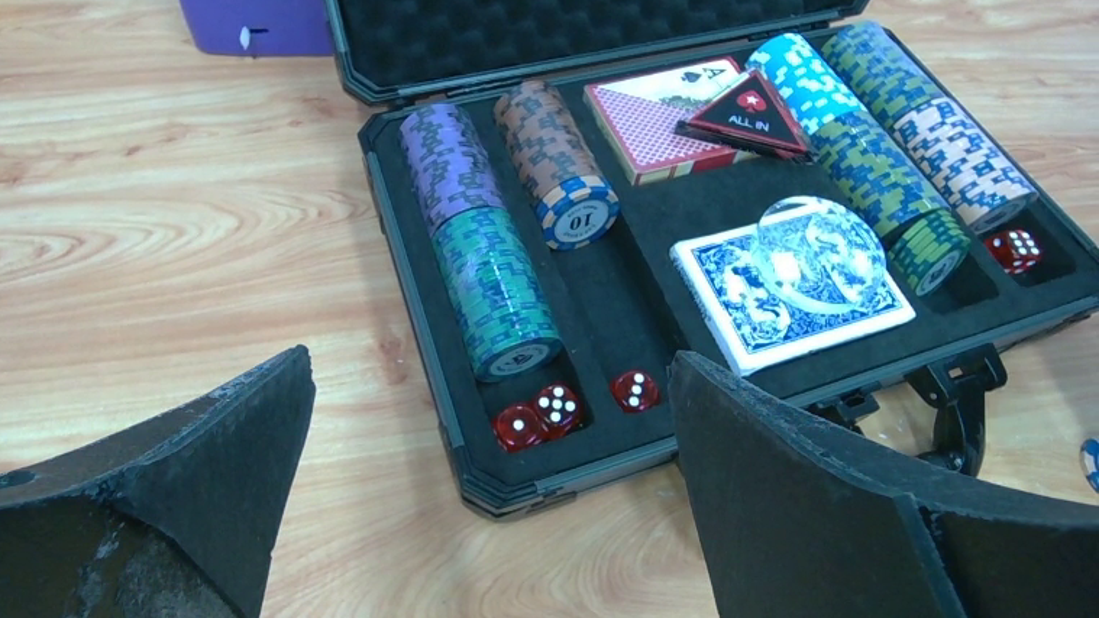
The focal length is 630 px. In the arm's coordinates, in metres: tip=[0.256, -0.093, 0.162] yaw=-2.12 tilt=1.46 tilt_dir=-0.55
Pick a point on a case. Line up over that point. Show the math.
Case: at (465, 16)
Where the gripper would land: (481, 483)
Error right in the picture ≈ -0.014 m
Error up in the picture ≈ 0.249 m
Picture right, in the arm's axes = (cos(yaw), sin(yaw)) = (cos(-2.12), sin(-2.12)) = (-0.522, -0.853)
Picture up, in the arm's axes = (-sin(yaw), cos(yaw)) = (0.853, -0.522)
Move = error right × picture right + error up × picture up = -0.014 × (-0.522, -0.853) + 0.249 × (0.853, -0.522) = (0.220, -0.118) m
Goal = tip + move = (0.256, -0.093) + (0.220, -0.118) = (0.476, -0.211) m
Distance to move = √(0.220² + (-0.118)²) = 0.250 m
Already lined up (within 0.02 m)? 0.250 ≥ 0.02, so no
